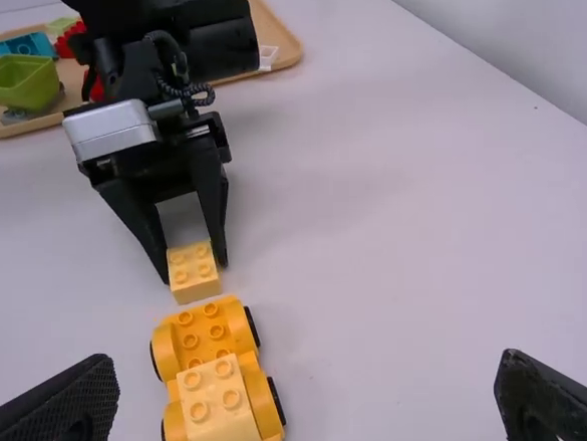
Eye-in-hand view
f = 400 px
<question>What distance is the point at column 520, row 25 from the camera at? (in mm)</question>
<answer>442 millimeters.</answer>
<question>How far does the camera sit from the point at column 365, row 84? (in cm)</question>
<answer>44.8 centimeters.</answer>
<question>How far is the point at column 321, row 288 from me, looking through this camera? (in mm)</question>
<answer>274 millimeters.</answer>
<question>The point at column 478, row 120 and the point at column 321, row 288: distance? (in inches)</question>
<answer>10.0 inches.</answer>
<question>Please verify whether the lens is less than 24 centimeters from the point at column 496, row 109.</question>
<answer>No.</answer>
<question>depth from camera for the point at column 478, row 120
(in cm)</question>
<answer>39.3 centimeters.</answer>
